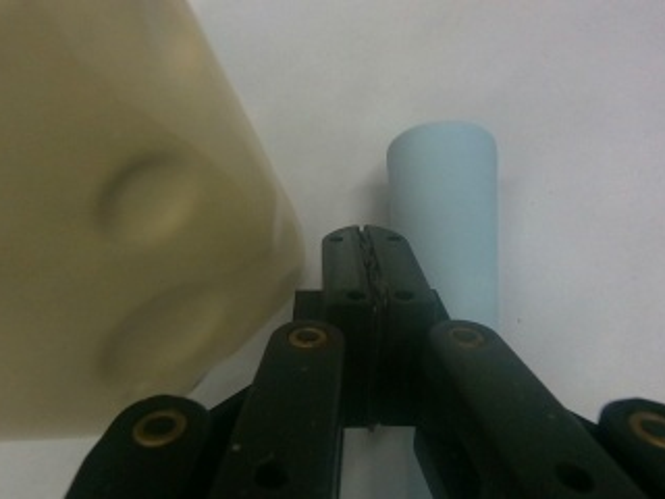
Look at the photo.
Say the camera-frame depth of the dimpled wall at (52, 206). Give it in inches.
2.2
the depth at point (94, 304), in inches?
2.8
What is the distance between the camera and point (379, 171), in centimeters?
15.1
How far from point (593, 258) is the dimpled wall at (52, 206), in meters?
0.132
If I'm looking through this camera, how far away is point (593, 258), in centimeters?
13.0
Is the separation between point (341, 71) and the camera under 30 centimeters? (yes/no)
yes
